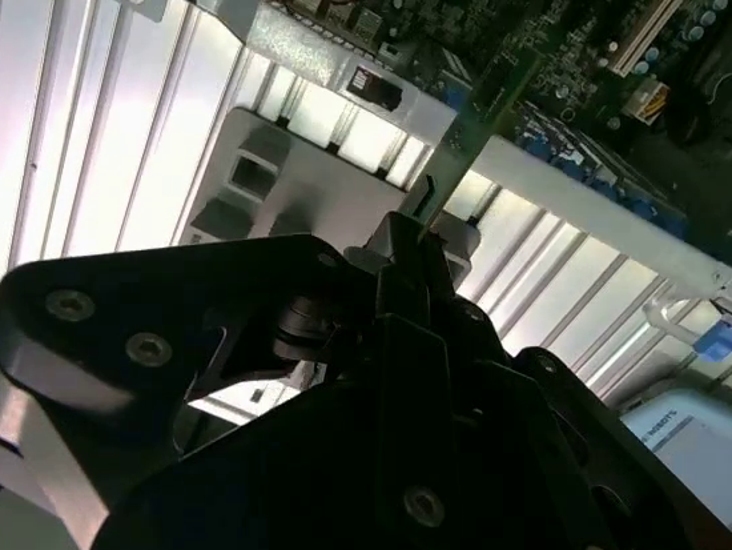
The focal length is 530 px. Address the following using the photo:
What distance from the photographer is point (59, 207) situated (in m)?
0.42

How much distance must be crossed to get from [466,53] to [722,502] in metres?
0.51

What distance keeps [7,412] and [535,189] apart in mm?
188

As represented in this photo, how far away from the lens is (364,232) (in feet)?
1.33

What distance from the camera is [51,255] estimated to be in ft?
1.45

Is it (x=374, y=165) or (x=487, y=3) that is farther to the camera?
(x=374, y=165)

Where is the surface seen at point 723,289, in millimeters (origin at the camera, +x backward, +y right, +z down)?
(-228, 158, 6)

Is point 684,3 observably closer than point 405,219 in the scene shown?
No

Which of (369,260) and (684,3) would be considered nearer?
(369,260)

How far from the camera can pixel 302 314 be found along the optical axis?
10.8 centimetres

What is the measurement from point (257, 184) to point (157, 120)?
91 millimetres

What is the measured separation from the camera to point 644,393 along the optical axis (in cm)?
46.2

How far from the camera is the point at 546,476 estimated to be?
0.07m

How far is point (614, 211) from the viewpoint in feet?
0.69

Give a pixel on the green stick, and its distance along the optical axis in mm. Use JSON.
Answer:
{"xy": [482, 128], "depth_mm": 157}

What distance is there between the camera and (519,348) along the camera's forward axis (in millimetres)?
461

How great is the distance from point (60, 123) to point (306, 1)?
215 mm

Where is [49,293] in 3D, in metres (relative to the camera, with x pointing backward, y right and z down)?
(-0.073, -0.044, 0.003)
